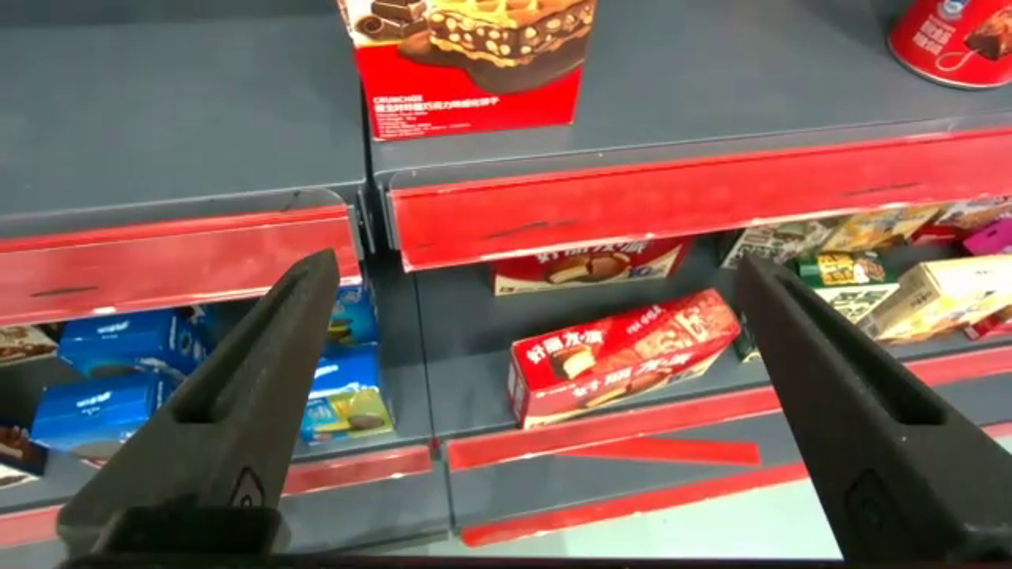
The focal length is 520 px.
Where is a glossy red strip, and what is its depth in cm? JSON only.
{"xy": [554, 211], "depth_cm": 23.2}
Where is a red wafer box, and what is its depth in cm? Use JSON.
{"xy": [589, 364], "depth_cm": 47.7}
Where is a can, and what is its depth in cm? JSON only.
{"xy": [951, 38], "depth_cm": 24.5}
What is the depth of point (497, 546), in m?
0.976
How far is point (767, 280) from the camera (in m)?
0.110
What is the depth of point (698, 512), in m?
1.006
